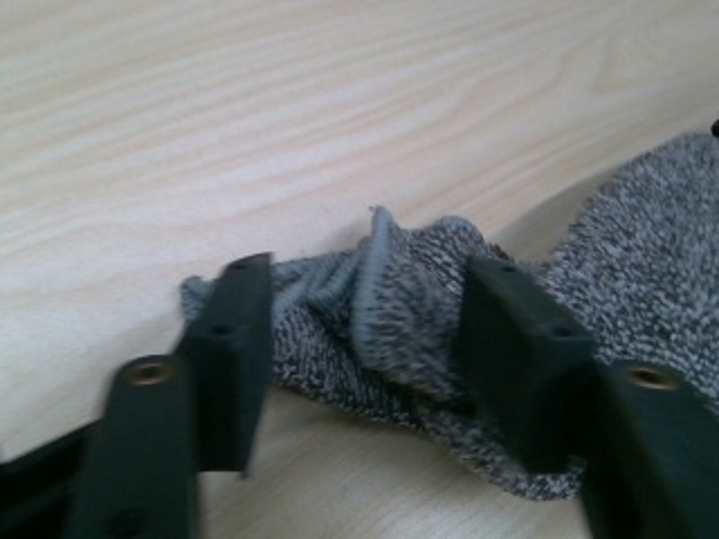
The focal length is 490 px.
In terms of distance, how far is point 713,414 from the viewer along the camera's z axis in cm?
6.4

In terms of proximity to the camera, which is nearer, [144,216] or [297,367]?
[297,367]

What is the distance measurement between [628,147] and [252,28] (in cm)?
17.1

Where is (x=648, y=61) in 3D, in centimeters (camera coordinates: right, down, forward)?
(15.3, -11.1, 26.9)

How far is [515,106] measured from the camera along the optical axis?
0.216m

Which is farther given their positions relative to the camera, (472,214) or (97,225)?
(472,214)

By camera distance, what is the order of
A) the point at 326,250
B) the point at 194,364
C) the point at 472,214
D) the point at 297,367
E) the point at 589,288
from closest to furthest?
the point at 194,364
the point at 297,367
the point at 589,288
the point at 326,250
the point at 472,214

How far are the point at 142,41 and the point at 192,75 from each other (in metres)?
0.023

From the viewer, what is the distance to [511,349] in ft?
0.261

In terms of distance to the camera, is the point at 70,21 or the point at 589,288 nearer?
the point at 589,288

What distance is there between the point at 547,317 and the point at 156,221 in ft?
0.363

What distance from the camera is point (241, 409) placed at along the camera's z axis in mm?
73

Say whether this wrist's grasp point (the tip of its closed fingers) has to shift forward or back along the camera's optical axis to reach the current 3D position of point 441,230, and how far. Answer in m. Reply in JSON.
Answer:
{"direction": "forward", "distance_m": 0.037}

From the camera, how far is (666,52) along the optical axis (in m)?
0.280

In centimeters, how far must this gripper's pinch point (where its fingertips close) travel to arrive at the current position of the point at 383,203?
6.3

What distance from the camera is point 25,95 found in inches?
5.76

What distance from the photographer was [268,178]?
0.522 feet

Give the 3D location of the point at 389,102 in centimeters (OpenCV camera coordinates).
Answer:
(1.2, -6.6, 19.4)

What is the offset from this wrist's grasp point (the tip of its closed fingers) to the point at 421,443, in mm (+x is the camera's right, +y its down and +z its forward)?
(15, 40, 19)

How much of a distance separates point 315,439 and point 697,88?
0.278 metres

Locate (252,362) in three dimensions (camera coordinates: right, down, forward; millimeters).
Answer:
(-18, 15, 79)

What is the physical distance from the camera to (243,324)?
0.075 metres

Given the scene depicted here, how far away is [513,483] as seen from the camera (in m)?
0.099

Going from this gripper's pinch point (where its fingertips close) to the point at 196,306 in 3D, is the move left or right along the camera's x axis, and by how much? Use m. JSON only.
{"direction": "left", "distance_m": 0.046}

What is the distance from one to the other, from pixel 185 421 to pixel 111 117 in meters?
0.129

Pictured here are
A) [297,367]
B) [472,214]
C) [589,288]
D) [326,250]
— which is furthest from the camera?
[472,214]
